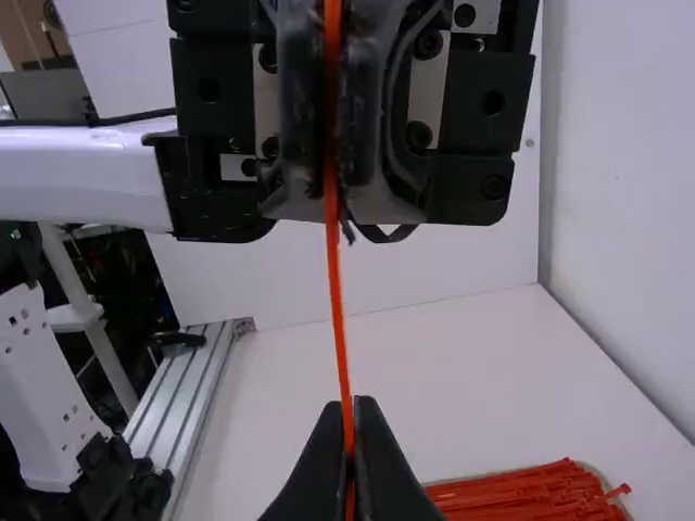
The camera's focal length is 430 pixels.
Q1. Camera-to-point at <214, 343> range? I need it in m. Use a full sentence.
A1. The z-distance from the camera to the point at <214, 343> is 0.834 m.

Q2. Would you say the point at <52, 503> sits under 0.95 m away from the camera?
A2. yes

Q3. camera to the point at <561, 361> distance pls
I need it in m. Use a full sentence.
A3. The point at <561, 361> lies at roughly 0.689 m from the camera.

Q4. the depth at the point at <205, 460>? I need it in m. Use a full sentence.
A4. The distance from the camera to the point at <205, 460> is 0.621 m.

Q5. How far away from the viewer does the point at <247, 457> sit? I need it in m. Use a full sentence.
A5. From the viewpoint of this photo, the point at <247, 457> is 0.616 m away.

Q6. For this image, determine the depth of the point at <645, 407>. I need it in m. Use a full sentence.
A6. The camera sees the point at <645, 407> at a depth of 0.586 m.

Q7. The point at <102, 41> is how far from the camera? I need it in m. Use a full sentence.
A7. Judging by eye, the point at <102, 41> is 0.666 m from the camera.

